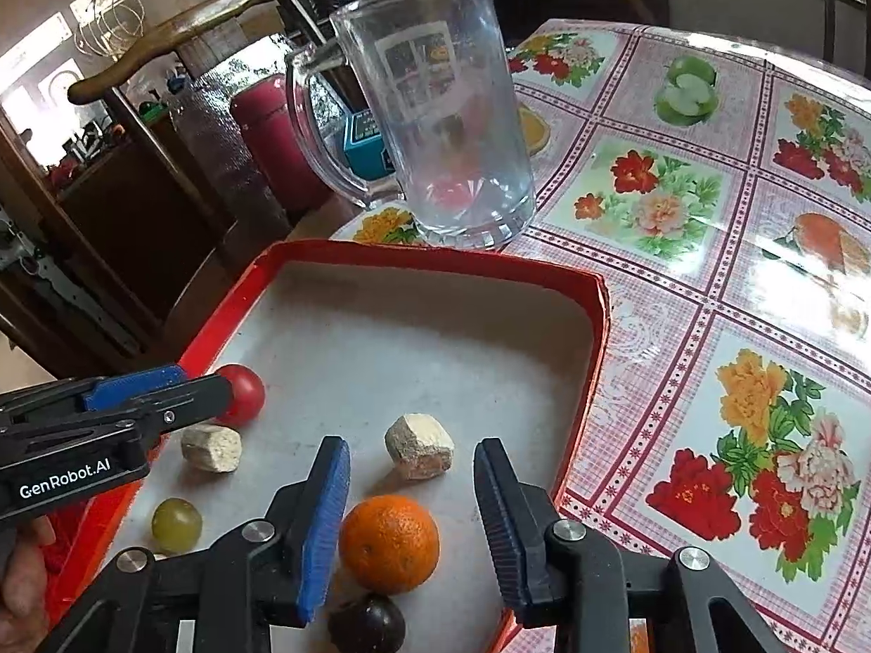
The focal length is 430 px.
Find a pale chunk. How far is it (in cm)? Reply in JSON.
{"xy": [418, 446], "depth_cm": 15.7}
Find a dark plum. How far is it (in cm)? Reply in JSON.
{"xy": [368, 625], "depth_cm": 12.2}
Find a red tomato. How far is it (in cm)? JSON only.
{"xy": [242, 392], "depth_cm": 20.6}
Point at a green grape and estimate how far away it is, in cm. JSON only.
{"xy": [176, 526], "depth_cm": 17.1}
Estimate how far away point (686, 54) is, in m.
0.245
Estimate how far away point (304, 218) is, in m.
0.405
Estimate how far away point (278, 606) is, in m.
0.064
